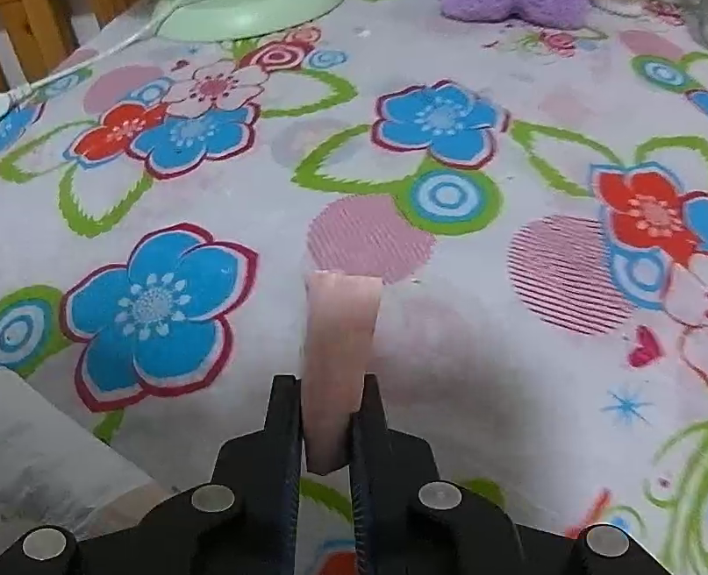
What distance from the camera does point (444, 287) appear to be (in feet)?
0.687

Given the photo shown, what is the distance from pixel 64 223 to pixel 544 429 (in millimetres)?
239

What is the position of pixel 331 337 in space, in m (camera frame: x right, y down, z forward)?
(-0.004, 0.009, 0.101)

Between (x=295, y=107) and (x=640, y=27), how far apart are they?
1.030 feet

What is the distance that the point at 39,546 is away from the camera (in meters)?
0.063

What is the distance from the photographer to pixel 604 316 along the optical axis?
0.195 meters

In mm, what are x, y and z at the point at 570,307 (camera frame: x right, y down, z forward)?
(85, 8, 199)

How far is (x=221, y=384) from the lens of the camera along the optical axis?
18.6 centimetres

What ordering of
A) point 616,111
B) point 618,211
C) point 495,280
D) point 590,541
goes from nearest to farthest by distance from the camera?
point 590,541, point 495,280, point 618,211, point 616,111

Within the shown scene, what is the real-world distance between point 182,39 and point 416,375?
0.340 m

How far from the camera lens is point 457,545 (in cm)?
7.0

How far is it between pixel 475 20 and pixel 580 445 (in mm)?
332

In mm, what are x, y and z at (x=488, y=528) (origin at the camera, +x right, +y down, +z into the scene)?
(20, 36, 73)

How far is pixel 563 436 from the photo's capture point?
166 mm

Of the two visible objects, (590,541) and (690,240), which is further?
(690,240)

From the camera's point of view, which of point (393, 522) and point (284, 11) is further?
point (284, 11)

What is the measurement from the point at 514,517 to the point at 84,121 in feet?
1.089

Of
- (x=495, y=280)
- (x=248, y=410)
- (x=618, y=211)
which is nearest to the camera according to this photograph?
(x=248, y=410)

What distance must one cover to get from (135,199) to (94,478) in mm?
175

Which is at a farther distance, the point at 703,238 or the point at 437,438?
the point at 703,238

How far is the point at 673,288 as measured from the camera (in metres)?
0.200

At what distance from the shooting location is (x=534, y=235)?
0.225 metres

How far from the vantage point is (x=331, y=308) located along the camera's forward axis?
0.326ft
